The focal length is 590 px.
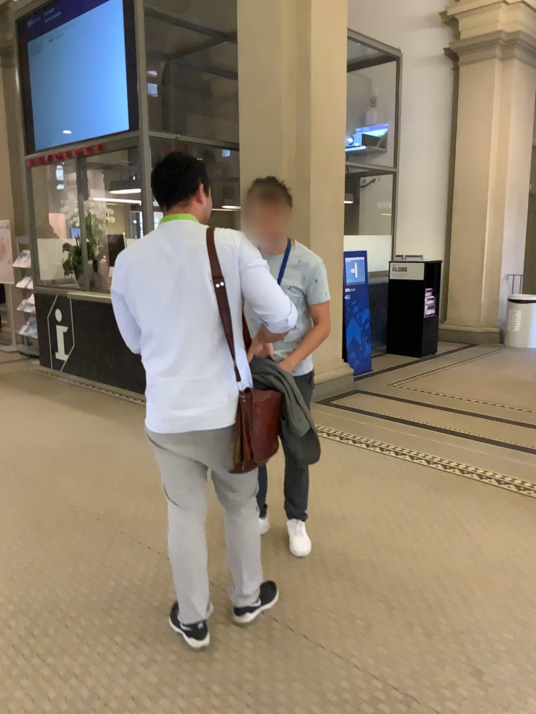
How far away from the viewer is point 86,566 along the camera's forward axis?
9.21 feet

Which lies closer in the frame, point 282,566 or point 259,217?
point 259,217

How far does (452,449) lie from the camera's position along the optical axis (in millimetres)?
4281

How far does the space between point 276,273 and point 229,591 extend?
1353mm

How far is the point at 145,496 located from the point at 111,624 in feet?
4.03

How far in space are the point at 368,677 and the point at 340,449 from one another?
2.34 metres

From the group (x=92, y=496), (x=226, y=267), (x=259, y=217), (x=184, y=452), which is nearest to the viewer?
(x=226, y=267)

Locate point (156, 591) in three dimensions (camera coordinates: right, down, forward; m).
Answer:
(-0.49, 1.04, 2.59)

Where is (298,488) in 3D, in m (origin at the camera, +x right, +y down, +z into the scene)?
(0.13, 0.58, 2.56)

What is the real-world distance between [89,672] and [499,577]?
1794mm

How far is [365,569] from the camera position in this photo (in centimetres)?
276

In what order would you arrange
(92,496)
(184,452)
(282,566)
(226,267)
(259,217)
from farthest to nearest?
1. (92,496)
2. (282,566)
3. (259,217)
4. (184,452)
5. (226,267)

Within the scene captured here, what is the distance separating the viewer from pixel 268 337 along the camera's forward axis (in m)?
2.23

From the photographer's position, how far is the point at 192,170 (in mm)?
2041

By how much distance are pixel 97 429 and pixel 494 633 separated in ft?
11.2

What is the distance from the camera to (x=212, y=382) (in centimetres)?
200

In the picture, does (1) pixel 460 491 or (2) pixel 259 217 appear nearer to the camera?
(2) pixel 259 217

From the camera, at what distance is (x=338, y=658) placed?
2.16m

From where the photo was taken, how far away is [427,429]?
4703 millimetres

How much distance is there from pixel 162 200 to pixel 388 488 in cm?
239

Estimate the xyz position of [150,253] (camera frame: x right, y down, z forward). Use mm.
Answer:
(-397, -339, 1979)

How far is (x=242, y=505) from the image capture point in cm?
227

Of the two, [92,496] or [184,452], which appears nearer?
[184,452]
